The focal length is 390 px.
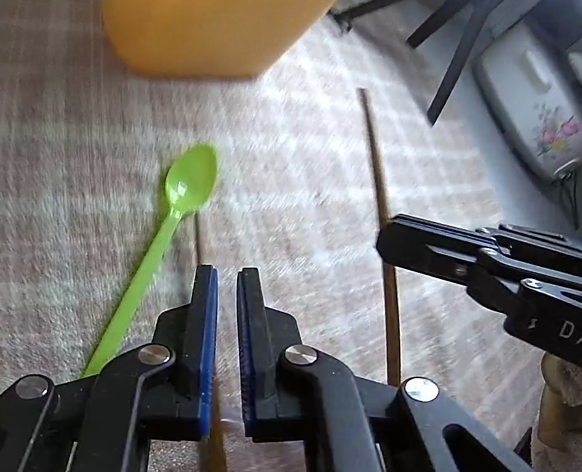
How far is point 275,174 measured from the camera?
0.775ft

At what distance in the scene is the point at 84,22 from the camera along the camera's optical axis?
19.0cm

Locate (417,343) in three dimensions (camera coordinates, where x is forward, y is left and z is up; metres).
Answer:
(0.260, -0.090, -0.077)

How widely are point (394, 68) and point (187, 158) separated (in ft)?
0.997

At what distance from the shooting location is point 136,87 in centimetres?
19.8

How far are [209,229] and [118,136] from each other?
2.69 inches

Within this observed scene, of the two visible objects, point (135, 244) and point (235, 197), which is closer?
point (135, 244)

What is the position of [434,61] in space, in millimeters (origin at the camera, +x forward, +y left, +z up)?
(488, -210, 234)

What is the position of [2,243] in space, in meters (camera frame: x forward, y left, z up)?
(0.133, 0.119, -0.007)

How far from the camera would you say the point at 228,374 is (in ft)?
0.580

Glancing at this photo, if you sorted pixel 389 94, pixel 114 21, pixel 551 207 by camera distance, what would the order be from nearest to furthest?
1. pixel 114 21
2. pixel 389 94
3. pixel 551 207

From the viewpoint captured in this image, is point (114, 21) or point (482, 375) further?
point (482, 375)

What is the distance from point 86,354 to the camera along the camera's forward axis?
14.2cm

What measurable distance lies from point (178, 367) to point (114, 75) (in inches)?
7.14

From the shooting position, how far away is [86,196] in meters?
0.163

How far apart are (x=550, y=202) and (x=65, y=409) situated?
0.771 metres

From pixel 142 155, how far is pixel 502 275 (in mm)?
175

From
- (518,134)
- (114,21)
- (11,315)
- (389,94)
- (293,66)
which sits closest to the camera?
(11,315)

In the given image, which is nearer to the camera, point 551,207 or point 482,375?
point 482,375

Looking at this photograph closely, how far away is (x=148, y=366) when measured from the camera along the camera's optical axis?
72 millimetres

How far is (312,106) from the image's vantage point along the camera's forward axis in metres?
0.282

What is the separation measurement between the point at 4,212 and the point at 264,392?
13.9 centimetres

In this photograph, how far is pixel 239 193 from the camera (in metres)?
0.216
